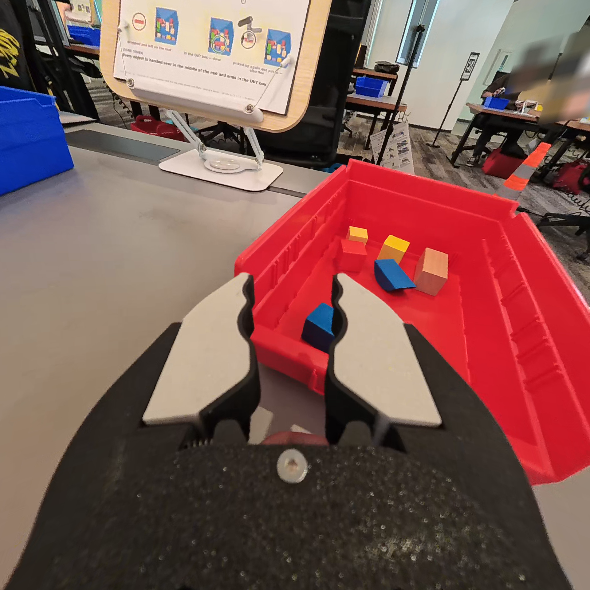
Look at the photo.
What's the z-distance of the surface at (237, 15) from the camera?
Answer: 354 millimetres
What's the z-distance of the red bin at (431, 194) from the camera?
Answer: 327 millimetres
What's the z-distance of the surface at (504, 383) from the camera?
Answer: 189 millimetres
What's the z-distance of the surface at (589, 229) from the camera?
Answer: 2047 millimetres
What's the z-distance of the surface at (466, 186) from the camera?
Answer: 2963 millimetres
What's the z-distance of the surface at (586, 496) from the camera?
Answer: 174 millimetres
